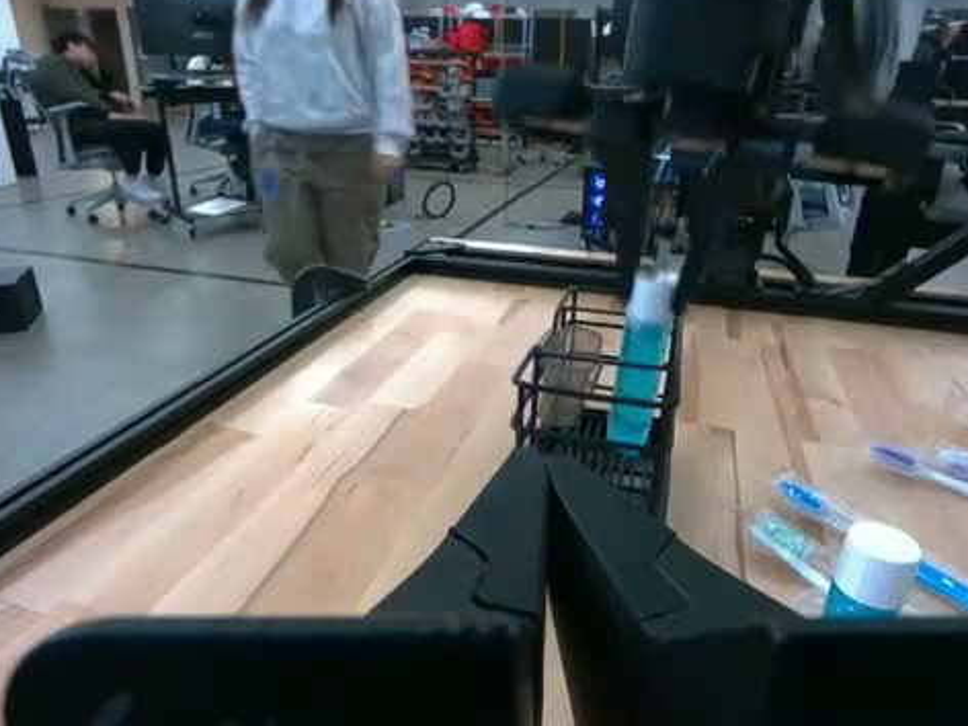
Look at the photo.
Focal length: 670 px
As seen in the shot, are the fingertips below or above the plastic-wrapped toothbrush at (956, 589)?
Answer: above
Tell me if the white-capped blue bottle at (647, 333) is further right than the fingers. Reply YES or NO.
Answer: YES
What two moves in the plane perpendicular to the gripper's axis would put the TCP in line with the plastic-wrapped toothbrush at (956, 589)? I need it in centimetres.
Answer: right 24.5 cm, down 18.1 cm
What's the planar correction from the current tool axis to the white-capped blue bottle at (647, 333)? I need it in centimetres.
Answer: right 7.6 cm, down 4.9 cm
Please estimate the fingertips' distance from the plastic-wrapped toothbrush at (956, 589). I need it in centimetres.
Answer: 36.2 cm
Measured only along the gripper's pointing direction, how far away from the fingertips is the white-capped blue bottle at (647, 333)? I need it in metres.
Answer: 0.237 m
